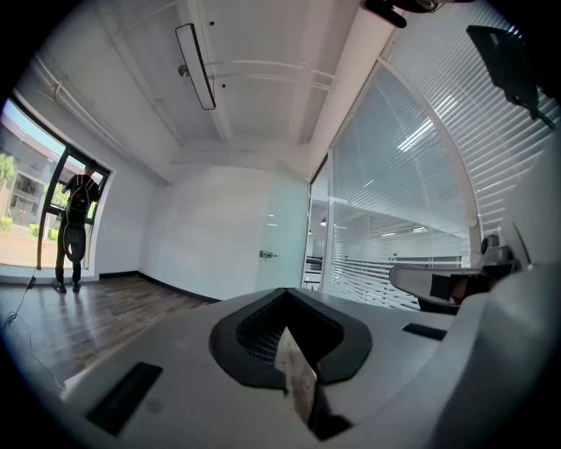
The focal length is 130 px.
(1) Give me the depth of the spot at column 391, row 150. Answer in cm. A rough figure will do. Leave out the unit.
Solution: 52
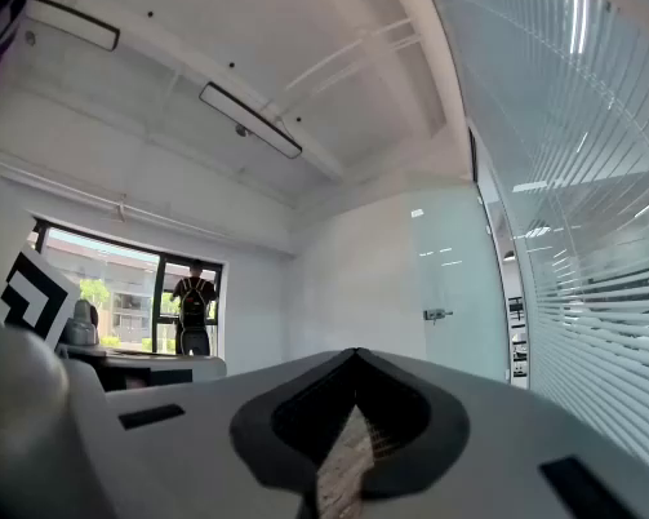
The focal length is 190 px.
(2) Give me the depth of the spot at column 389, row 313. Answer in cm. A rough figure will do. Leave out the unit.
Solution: 214
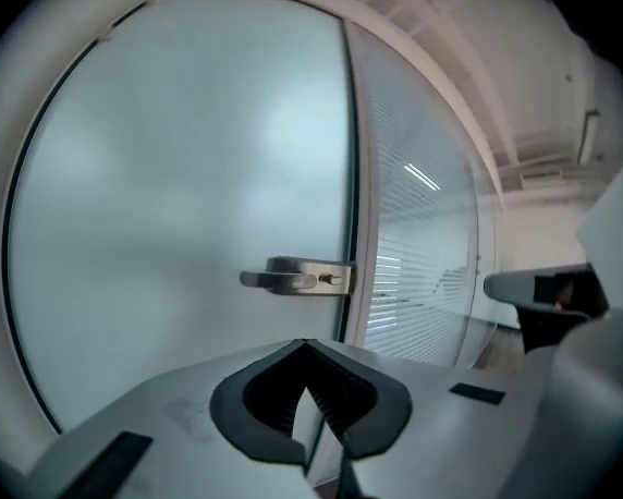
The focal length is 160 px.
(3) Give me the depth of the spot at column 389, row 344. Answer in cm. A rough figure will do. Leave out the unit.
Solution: 44
